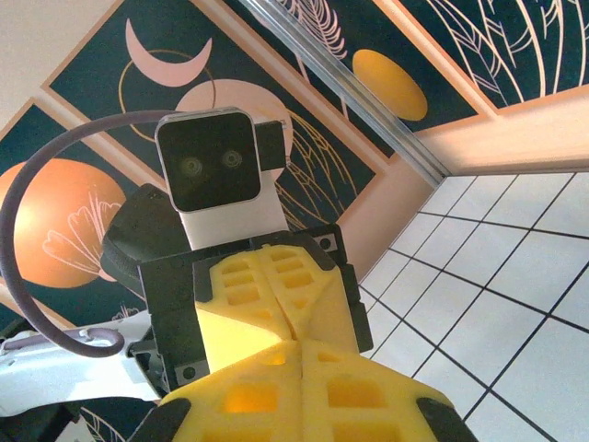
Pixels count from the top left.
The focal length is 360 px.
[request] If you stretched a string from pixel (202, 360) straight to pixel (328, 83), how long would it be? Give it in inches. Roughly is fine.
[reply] 28
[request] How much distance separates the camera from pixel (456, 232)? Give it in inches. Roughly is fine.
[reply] 24
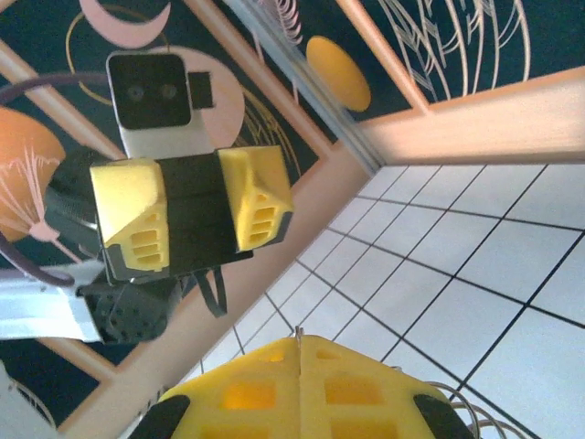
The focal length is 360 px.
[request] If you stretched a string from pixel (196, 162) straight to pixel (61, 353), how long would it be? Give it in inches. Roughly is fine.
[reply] 29
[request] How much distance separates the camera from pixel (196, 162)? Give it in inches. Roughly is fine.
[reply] 8
